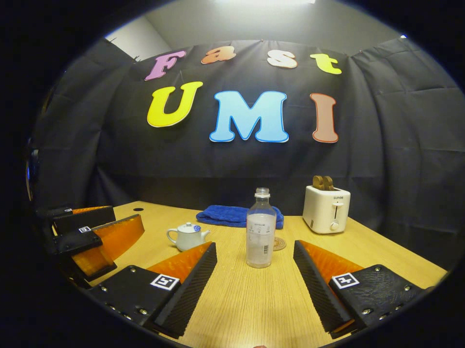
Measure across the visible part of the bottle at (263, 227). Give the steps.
Physical span ≈ 5.4 cm
Edges: (246, 226), (275, 229)
Apparent span = sqrt((275 - 246)^2 + (229 - 226)^2) = 29 px
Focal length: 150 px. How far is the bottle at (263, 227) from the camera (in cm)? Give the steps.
Distance = focal length * physical span / apparent span = 150 * 5.4 / 29 = 27.9 cm
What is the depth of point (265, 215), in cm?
26.6
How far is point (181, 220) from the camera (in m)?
0.533
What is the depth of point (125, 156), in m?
0.600
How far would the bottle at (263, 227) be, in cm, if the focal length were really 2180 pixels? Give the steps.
Distance = focal length * physical span / apparent span = 2180 * 5.4 / 29 = 405.9 cm
